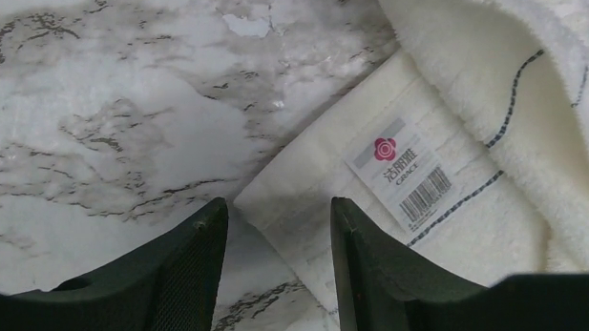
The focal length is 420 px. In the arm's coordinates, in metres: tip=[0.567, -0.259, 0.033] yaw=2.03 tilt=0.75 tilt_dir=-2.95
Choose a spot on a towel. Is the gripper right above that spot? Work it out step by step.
Towel: at (504, 54)
Going straight down, the gripper lands at: (273, 199)
Offset right in the image ~ 0.079 m
Offset up in the image ~ 0.054 m
Image right, in the arm's axes = (cos(yaw), sin(yaw)) = (cos(2.03), sin(2.03)) = (-0.443, 0.896)
Image up, in the arm's axes = (-sin(yaw), cos(yaw)) = (-0.896, -0.443)
Move = offset right * image right + offset up * image up = 0.079 * (-0.443, 0.896) + 0.054 * (-0.896, -0.443) = (-0.083, 0.047) m
New position = tip + move = (0.567, -0.259) + (-0.083, 0.047) = (0.484, -0.212) m
Distance to move = sqrt((-0.083)**2 + 0.047**2) = 0.095 m
Lined up (within 0.02 m)? 0.095 >= 0.02, so no
